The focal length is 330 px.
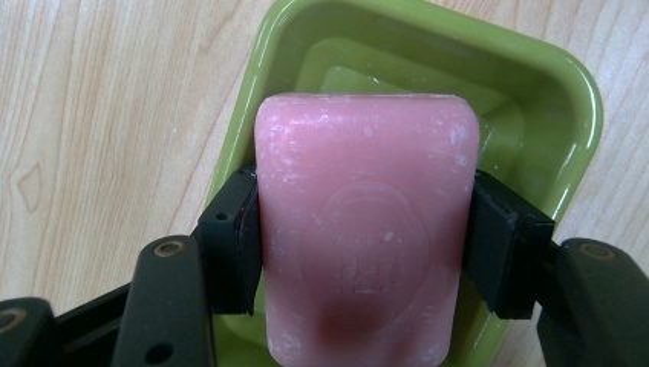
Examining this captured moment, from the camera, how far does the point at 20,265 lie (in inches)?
5.72

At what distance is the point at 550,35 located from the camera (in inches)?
4.37

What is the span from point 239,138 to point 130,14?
8.6cm

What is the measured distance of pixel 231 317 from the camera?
11.9 centimetres

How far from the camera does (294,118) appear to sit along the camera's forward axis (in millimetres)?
71

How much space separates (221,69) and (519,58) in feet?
0.32

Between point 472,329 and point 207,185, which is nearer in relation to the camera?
point 472,329

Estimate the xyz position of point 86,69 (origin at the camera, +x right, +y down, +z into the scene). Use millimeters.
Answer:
(-94, -45, 130)

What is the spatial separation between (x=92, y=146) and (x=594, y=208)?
193 mm

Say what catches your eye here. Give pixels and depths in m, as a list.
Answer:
- green soap dish [538,100]: 0.092 m

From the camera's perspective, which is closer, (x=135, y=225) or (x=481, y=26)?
(x=481, y=26)

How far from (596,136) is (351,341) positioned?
0.08 m

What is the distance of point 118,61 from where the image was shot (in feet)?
0.42

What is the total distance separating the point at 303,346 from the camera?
0.08 meters

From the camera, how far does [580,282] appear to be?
0.193ft

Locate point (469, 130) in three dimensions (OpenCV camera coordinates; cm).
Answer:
(3.1, -1.1, 7.0)

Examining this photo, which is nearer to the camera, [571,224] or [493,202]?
[493,202]

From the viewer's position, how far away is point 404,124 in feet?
0.23
